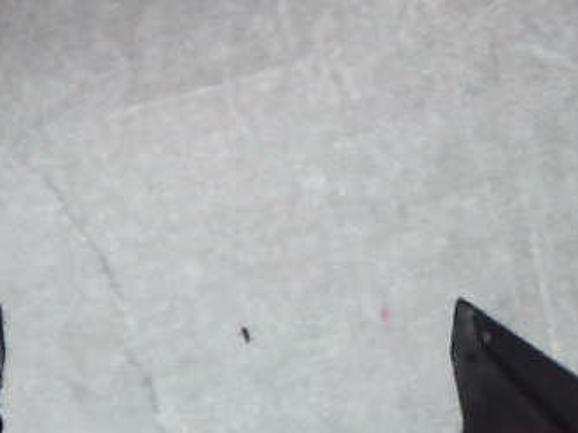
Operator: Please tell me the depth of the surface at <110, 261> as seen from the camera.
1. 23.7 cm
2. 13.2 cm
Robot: 1
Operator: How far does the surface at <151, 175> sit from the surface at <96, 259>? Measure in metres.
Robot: 0.030 m.
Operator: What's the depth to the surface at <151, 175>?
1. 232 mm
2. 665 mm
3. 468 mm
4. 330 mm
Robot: 1
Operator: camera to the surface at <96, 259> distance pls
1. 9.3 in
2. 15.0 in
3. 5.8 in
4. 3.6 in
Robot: 1
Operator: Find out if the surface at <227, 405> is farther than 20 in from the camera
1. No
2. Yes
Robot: 1
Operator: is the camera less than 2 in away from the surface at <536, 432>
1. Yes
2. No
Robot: 2
